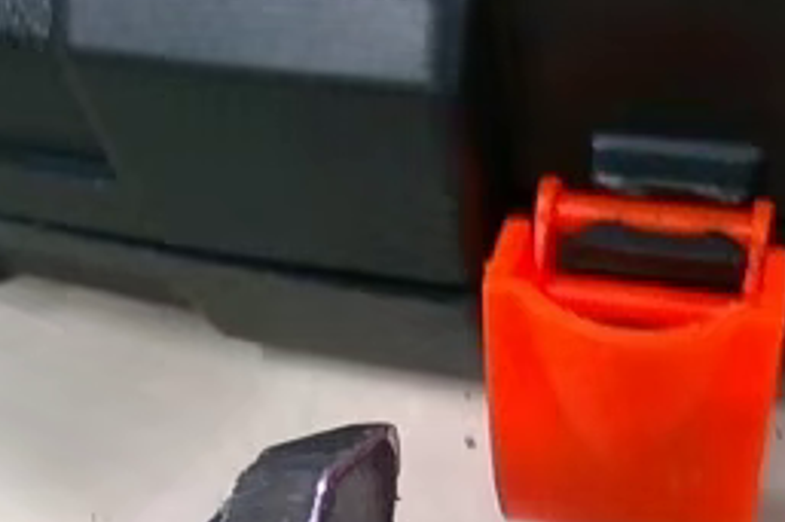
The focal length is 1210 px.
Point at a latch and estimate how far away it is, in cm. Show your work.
Location: (633, 395)
Endpoints: (483, 349), (784, 378)
Apparent size = √((784 − 483)² + (378 − 349)²) = 302 px
True size ≈ 2.9 cm
Depth = focal length × true size ÷ apparent size = 1210 × 2.9 ÷ 302 = 11.6 cm
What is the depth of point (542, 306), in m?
0.111
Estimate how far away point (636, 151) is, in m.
0.116
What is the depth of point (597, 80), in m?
0.113
